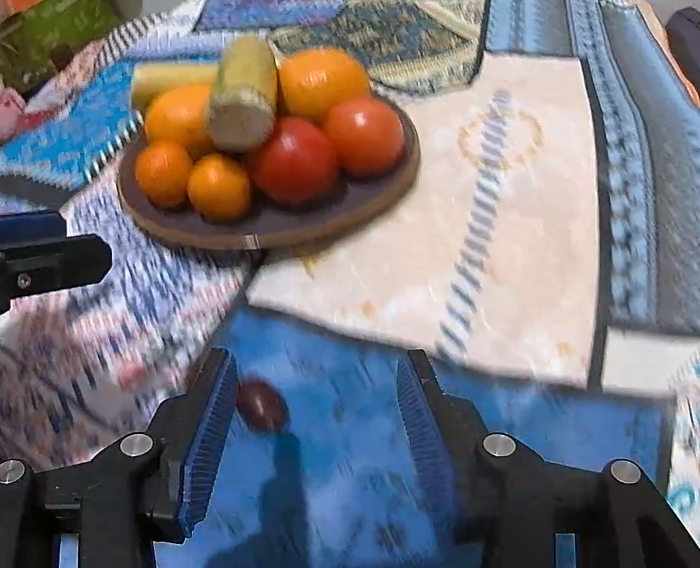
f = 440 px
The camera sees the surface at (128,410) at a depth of 17.0 cm.
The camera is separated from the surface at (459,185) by 23.4 cm.
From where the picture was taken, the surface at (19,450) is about 14.6 cm away.
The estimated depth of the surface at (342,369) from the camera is 18.2 cm.
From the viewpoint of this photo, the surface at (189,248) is 22.6 cm away.
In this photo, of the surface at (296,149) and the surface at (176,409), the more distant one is the surface at (296,149).
